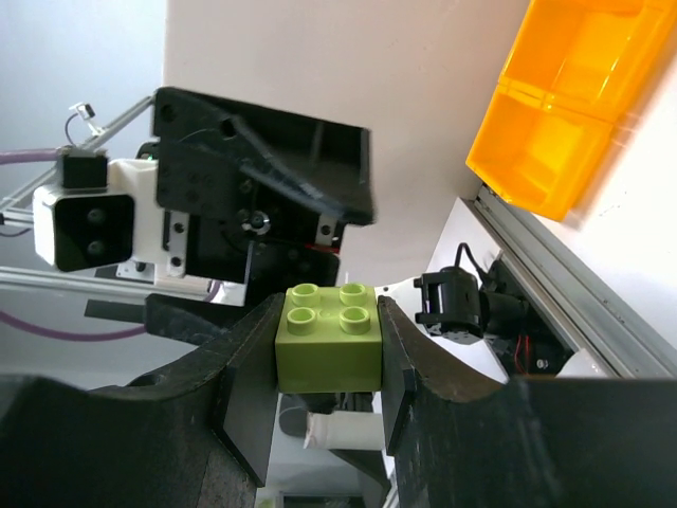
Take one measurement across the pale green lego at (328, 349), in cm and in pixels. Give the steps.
Real size ≈ 3.6 cm
Opposite edges: (327, 287), (329, 393)
Apparent size = √((329 − 327)² + (393 − 287)²) = 106 px
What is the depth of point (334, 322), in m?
0.13
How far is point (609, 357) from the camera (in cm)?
43.2
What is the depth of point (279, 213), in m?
0.23
